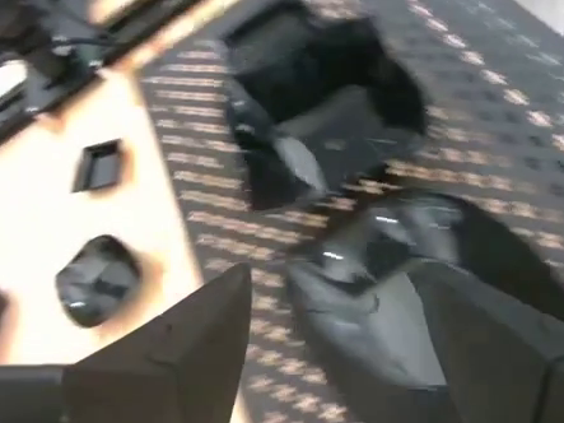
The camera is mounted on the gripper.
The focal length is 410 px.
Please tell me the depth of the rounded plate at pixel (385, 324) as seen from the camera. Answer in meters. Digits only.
0.150
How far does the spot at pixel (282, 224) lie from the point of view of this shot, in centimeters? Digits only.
21.0
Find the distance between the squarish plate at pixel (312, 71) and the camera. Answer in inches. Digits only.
8.4
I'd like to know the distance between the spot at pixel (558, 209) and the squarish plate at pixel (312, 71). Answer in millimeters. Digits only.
131
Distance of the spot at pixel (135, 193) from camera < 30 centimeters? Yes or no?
No
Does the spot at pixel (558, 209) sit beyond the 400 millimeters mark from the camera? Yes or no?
No
